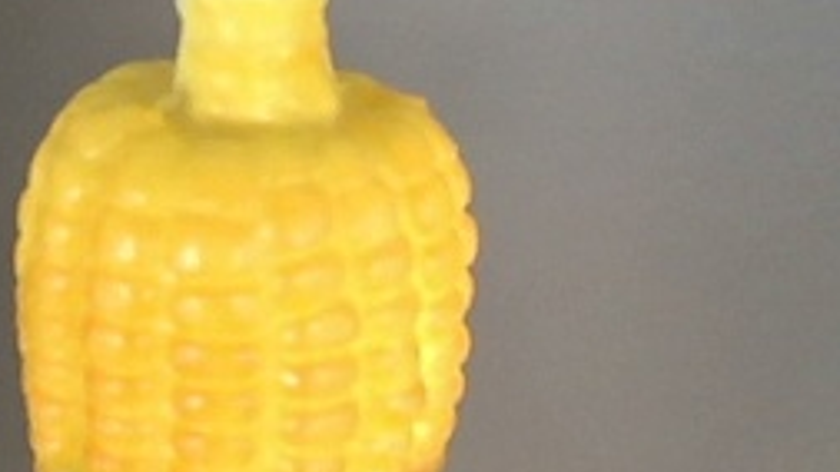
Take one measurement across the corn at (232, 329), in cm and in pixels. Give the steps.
True size ≈ 4.8 cm
Edge pixels: (21, 329), (466, 329)
Size in the image = 466 − 21 = 445 px
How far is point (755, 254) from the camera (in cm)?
34.4
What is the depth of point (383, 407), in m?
0.132
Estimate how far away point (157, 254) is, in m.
0.126
